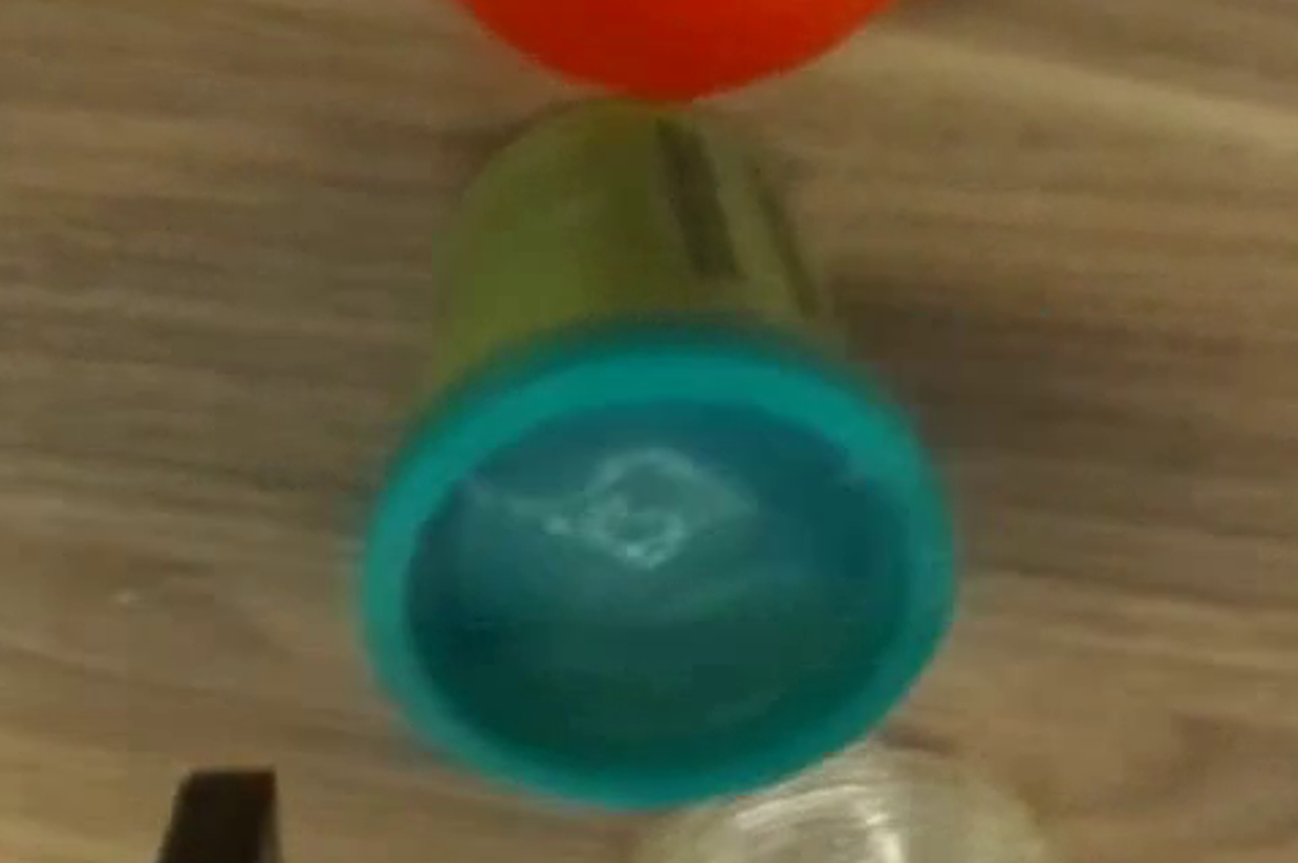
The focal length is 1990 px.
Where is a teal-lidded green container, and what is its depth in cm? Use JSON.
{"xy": [655, 565], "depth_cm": 17.5}
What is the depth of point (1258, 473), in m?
0.229
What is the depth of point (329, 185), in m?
0.206
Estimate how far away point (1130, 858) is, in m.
0.272
